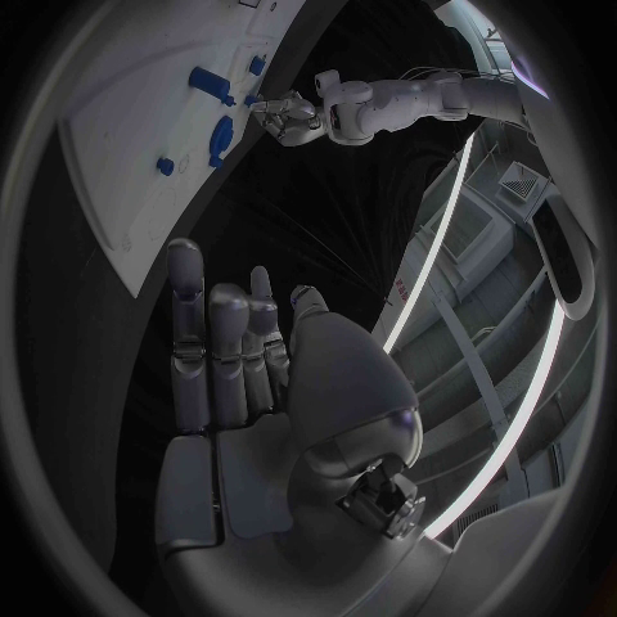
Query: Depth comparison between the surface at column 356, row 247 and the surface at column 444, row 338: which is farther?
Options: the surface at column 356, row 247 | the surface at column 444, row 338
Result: the surface at column 444, row 338
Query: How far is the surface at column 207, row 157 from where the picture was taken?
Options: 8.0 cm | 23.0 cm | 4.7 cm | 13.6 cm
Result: 23.0 cm
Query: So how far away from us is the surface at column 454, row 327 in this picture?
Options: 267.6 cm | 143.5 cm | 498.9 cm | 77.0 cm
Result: 143.5 cm
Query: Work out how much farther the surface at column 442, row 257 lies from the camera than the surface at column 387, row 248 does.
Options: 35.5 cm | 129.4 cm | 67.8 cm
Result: 67.8 cm
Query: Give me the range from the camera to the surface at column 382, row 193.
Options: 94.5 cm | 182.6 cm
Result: 94.5 cm
